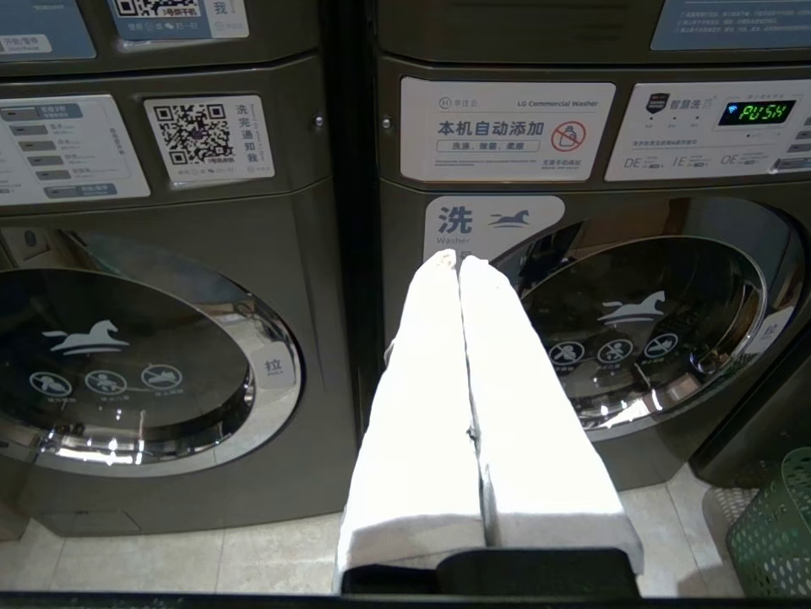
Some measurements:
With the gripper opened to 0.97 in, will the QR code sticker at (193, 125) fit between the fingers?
Nope
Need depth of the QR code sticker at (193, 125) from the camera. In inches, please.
19.6 in
